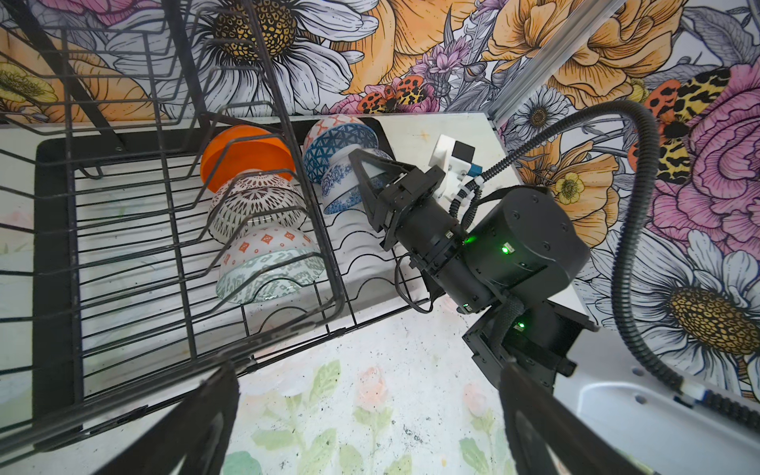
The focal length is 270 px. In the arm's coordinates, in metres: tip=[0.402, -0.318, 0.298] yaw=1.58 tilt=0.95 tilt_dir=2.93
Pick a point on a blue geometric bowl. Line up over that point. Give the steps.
Blue geometric bowl: pixel (349, 134)
Going straight down, the gripper lands at: (300, 372)
Error right in the image ≈ 0.025 m
Error up in the image ≈ 0.265 m
Image right, in the arm's axes = (cos(yaw), sin(yaw)) = (cos(1.58), sin(1.58)) = (-0.009, 1.000)
Image up, in the arm's axes = (-sin(yaw), cos(yaw)) = (-1.000, -0.009)
Move = error right × image right + error up × image up = 0.025 × (-0.009, 1.000) + 0.265 × (-1.000, -0.009) = (-0.265, 0.023) m
New position = tip + move = (0.402, -0.318) + (-0.265, 0.023) = (0.137, -0.295) m
Length of the move = √((-0.265)² + 0.023²) = 0.266 m
Lined up before the move (within 0.02 m)? 0.266 ≥ 0.02, so no
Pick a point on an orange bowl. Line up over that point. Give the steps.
Orange bowl: pixel (265, 154)
Going straight down, the gripper lands at: (300, 372)
Error right in the image ≈ -0.073 m
Error up in the image ≈ 0.220 m
Image right, in the arm's axes = (cos(yaw), sin(yaw)) = (cos(1.58), sin(1.58)) = (-0.009, 1.000)
Image up, in the arm's axes = (-sin(yaw), cos(yaw)) = (-1.000, -0.009)
Move = error right × image right + error up × image up = -0.073 × (-0.009, 1.000) + 0.220 × (-1.000, -0.009) = (-0.219, -0.075) m
New position = tip + move = (0.402, -0.318) + (-0.219, -0.075) = (0.183, -0.393) m
Length of the move = √((-0.219)² + (-0.075)²) = 0.231 m
Lined up before the move (within 0.02 m)? 0.231 ≥ 0.02, so no
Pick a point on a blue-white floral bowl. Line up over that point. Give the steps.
Blue-white floral bowl: pixel (341, 195)
Going straight down, the gripper lands at: (300, 372)
Error right in the image ≈ 0.024 m
Error up in the image ≈ 0.190 m
Image right, in the arm's axes = (cos(yaw), sin(yaw)) = (cos(1.58), sin(1.58)) = (-0.009, 1.000)
Image up, in the arm's axes = (-sin(yaw), cos(yaw)) = (-1.000, -0.009)
Move = error right × image right + error up × image up = 0.024 × (-0.009, 1.000) + 0.190 × (-1.000, -0.009) = (-0.190, 0.022) m
New position = tip + move = (0.402, -0.318) + (-0.190, 0.022) = (0.212, -0.296) m
Length of the move = √((-0.190)² + 0.022²) = 0.191 m
Lined up before the move (within 0.02 m)? 0.191 ≥ 0.02, so no
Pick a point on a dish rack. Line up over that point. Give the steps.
Dish rack: pixel (133, 329)
Going straight down, the gripper lands at: (300, 372)
Error right in the image ≈ -0.189 m
Error up in the image ≈ 0.042 m
Image right, in the arm's axes = (cos(yaw), sin(yaw)) = (cos(1.58), sin(1.58)) = (-0.009, 1.000)
Image up, in the arm's axes = (-sin(yaw), cos(yaw)) = (-1.000, -0.009)
Move = error right × image right + error up × image up = -0.189 × (-0.009, 1.000) + 0.042 × (-1.000, -0.009) = (-0.040, -0.189) m
New position = tip + move = (0.402, -0.318) + (-0.040, -0.189) = (0.362, -0.507) m
Length of the move = √((-0.040)² + (-0.189)²) = 0.193 m
Lined up before the move (within 0.02 m)? 0.193 ≥ 0.02, so no
